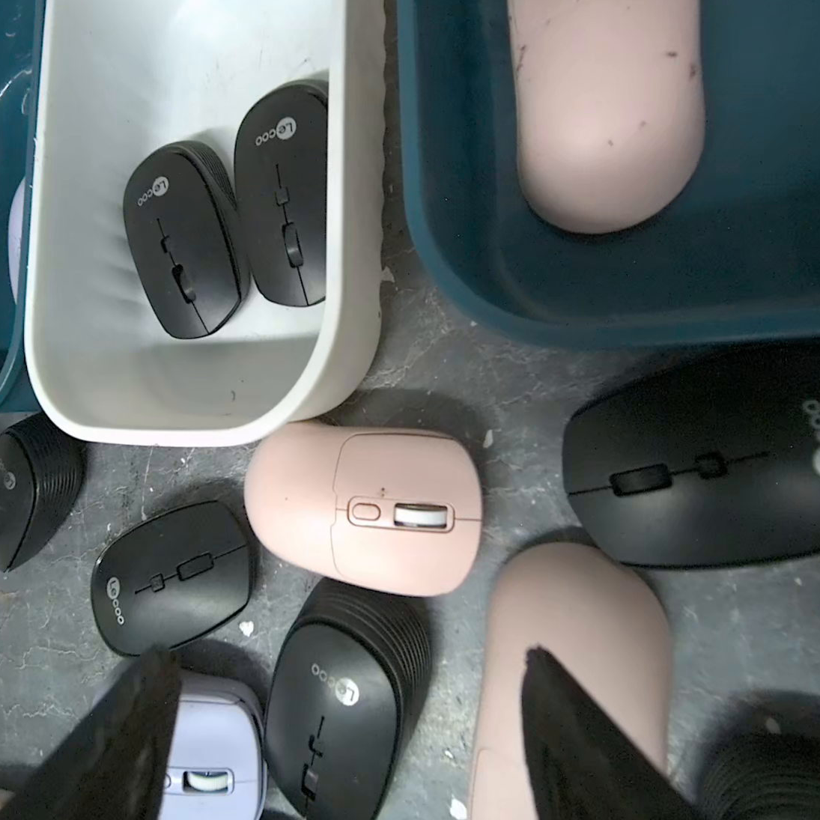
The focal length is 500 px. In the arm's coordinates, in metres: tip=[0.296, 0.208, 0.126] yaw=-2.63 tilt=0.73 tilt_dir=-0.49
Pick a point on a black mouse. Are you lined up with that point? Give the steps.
Black mouse: pixel (337, 720)
Spot straight below the gripper: (476, 566)
Error right in the picture ≈ -0.051 m
Error up in the picture ≈ -0.054 m
Picture right, in the arm's axes = (cos(yaw), sin(yaw)) = (cos(-2.63), sin(-2.63)) = (-0.872, -0.490)
Picture up, in the arm's axes = (-sin(yaw), cos(yaw)) = (0.490, -0.872)
Move = error right × picture right + error up × picture up = -0.051 × (-0.872, -0.490) + (-0.054) × (0.490, -0.872) = (0.018, 0.072) m
Goal = tip + move = (0.296, 0.208) + (0.018, 0.072) = (0.314, 0.280) m
Length of the move = √(0.018² + 0.072²) = 0.074 m
Lined up (within 0.02 m)? 0.074 ≥ 0.02, so no
